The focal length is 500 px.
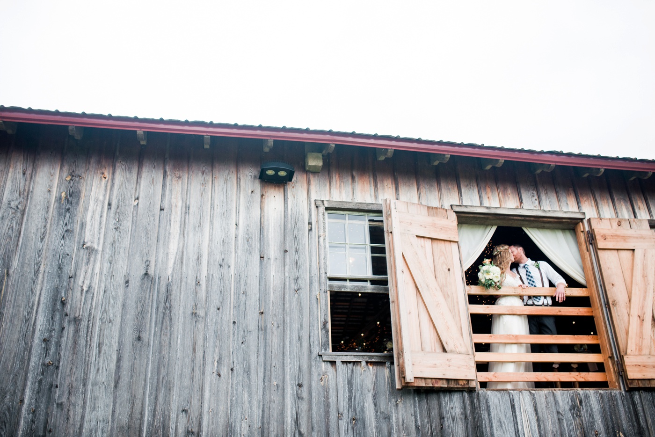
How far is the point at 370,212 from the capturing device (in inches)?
248

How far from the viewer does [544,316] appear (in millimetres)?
6770

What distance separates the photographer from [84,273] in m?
5.22

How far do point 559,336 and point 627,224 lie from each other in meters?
1.83

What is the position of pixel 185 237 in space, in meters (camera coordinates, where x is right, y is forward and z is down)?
(-1.58, 5.58, 0.22)

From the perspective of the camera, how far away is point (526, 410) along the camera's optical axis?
18.3 ft

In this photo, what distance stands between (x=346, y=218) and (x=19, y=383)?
3841mm

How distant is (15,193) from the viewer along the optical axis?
5426mm

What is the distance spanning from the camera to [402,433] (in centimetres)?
521

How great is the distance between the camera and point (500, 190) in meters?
6.78

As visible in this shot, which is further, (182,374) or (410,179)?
(410,179)

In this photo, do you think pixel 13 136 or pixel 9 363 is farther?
pixel 13 136

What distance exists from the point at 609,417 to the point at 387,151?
404cm

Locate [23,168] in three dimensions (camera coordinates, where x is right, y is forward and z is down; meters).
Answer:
(-3.39, 5.56, -0.56)

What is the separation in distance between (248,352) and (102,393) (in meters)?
1.43

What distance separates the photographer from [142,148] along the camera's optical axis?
19.4 feet

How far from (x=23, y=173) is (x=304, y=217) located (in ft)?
10.4

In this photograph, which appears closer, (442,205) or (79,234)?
(79,234)

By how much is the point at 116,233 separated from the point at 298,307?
214cm

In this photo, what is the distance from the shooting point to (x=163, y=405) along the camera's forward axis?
15.9 feet

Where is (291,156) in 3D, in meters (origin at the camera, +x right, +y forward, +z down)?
(-0.45, 6.31, -0.79)
